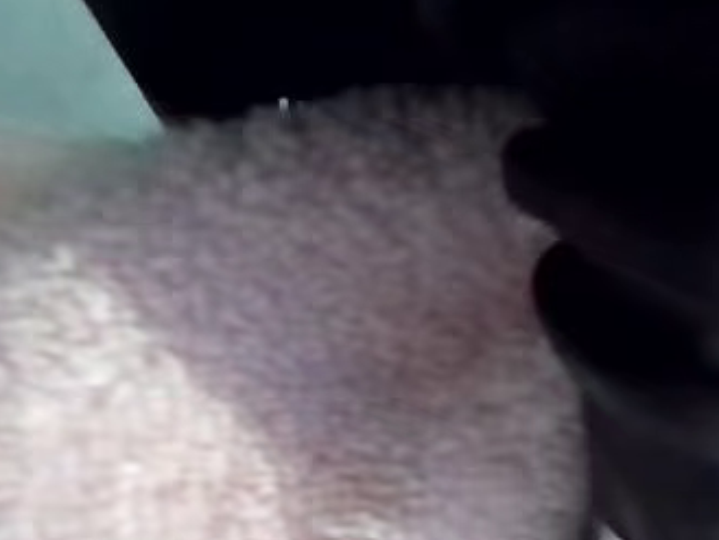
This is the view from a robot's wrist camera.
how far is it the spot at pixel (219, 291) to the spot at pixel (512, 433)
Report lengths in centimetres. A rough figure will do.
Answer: 5 centimetres.
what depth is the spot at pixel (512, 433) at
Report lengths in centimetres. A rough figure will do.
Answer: 10 centimetres.
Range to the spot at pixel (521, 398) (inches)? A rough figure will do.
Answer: 4 inches.
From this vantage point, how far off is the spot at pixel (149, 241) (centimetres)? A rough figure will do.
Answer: 10 centimetres.
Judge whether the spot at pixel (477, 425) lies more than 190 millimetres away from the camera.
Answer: Nope.
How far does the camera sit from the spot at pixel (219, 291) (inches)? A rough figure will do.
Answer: 4 inches.
